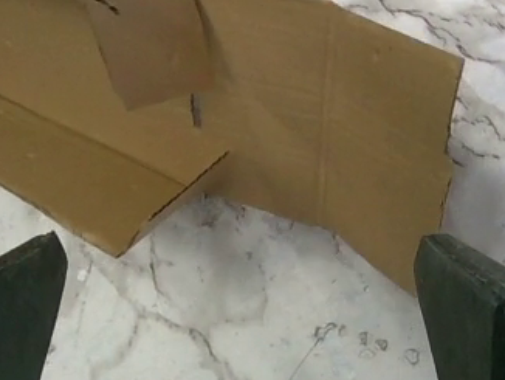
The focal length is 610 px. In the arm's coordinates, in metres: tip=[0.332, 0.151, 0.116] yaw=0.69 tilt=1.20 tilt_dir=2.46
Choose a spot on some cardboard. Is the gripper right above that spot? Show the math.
Cardboard: pixel (48, 62)
Spot straight below the gripper: (363, 279)
Gap right in the picture ≈ -0.132 m
Gap up in the picture ≈ 0.101 m
Picture right, in the arm's axes = (cos(yaw), sin(yaw)) = (cos(0.69), sin(0.69)) = (0.771, 0.637)
Picture up, in the arm's axes = (-sin(yaw), cos(yaw)) = (-0.637, 0.771)
Move = gap right · picture right + gap up · picture up = -0.132 · (0.771, 0.637) + 0.101 · (-0.637, 0.771) = (-0.166, -0.006) m
New position = tip + move = (0.332, 0.151) + (-0.166, -0.006) = (0.166, 0.145) m
Length of the move = √((-0.166)² + (-0.006)²) = 0.166 m
Lined up (within 0.02 m)? 0.166 ≥ 0.02, so no
